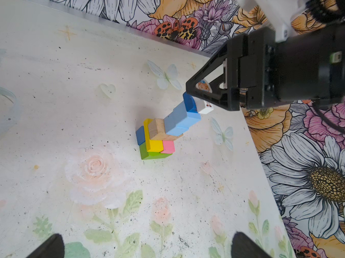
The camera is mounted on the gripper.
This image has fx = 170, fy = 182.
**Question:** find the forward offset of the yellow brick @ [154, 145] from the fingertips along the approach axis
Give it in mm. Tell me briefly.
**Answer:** About 232 mm.

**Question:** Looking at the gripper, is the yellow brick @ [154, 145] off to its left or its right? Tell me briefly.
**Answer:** From what I can see, right.

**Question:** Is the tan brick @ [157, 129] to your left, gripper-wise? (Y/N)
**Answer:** N.

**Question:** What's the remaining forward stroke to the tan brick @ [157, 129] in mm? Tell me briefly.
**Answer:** Still 223 mm.

